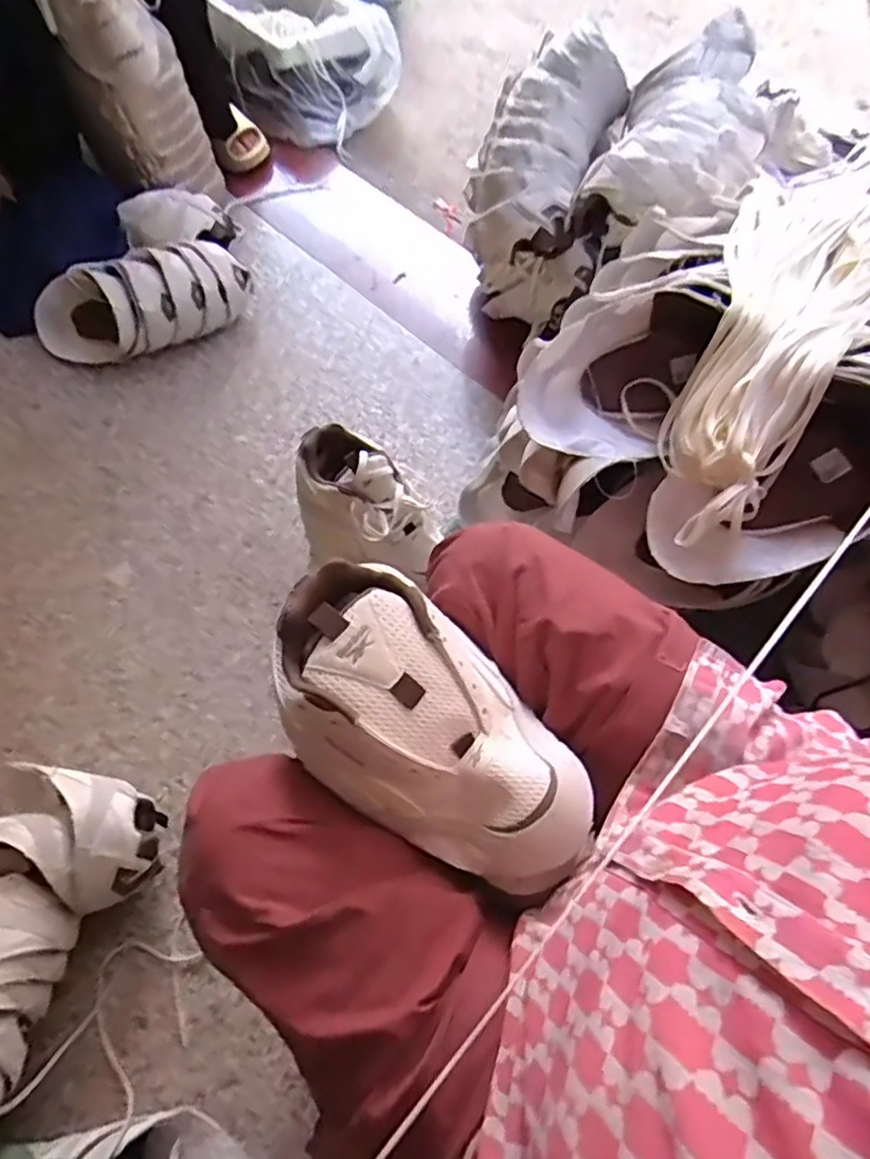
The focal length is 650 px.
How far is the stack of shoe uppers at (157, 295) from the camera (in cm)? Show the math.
Edges: (36, 332), (249, 272)
Actual size ≈ 37.8 cm
Size in pixels = √((249 − 36)² + (332 − 272)²) = 221 px
Distance from the camera = focal length × actual size / size in pixels = 650 × 37.8 / 221 = 111.2 cm
